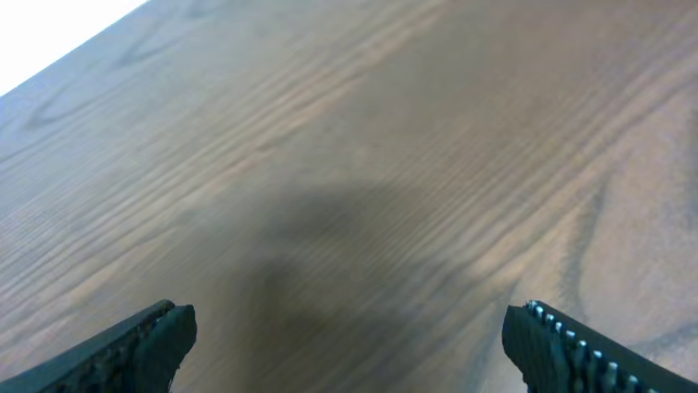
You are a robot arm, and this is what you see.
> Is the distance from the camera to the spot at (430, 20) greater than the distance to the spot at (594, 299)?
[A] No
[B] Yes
B
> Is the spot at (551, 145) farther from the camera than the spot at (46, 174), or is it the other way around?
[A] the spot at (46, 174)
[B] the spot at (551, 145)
A
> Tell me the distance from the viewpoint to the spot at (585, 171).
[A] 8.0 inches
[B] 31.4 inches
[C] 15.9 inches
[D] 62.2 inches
A
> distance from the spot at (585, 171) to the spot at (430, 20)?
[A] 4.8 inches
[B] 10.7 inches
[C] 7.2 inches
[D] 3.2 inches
C
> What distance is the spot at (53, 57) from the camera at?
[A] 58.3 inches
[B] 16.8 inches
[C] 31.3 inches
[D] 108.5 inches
B
